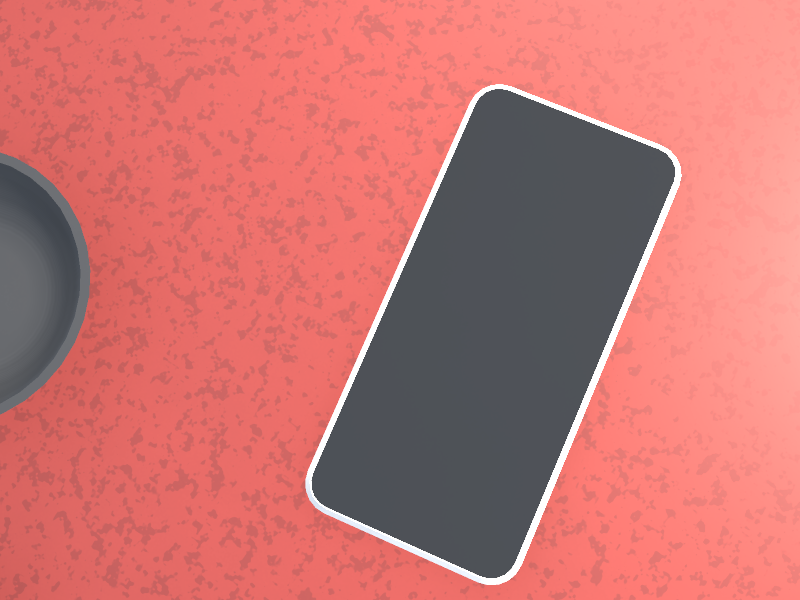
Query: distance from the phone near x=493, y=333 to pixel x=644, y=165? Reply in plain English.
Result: As the crow flies, the phone near x=493, y=333 to pixel x=644, y=165 is 7.0 centimetres.
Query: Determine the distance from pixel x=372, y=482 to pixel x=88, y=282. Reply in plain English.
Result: Between pixel x=372, y=482 and pixel x=88, y=282, the distance is 10.4 centimetres.
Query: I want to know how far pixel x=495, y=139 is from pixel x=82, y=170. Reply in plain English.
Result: Pixel x=82, y=170 lies at a distance from pixel x=495, y=139 of about 13.4 centimetres.
